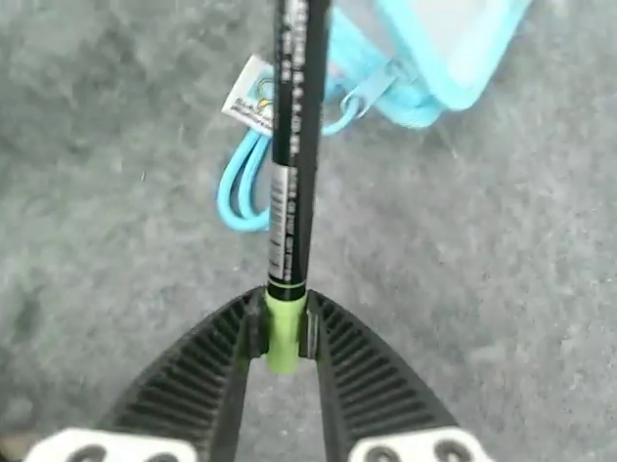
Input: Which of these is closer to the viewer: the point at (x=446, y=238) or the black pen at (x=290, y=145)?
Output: black pen at (x=290, y=145)
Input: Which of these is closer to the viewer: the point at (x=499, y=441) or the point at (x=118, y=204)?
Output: point at (x=118, y=204)
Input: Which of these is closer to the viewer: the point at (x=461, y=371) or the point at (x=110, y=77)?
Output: point at (x=110, y=77)
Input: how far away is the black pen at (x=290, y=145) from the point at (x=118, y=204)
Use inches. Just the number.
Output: 5.4
